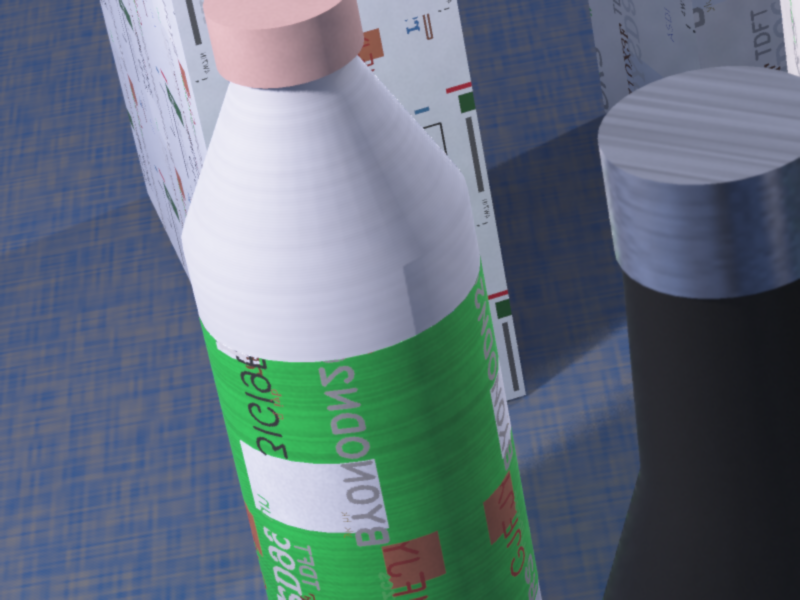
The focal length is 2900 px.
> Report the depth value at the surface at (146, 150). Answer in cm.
82.0 centimetres
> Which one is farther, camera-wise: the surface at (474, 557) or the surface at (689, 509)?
The surface at (474, 557)
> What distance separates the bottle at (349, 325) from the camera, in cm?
57.7 centimetres
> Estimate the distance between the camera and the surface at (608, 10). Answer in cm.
82.0 centimetres
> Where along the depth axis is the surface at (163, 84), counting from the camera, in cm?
72.4 centimetres
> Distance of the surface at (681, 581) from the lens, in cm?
39.4 centimetres
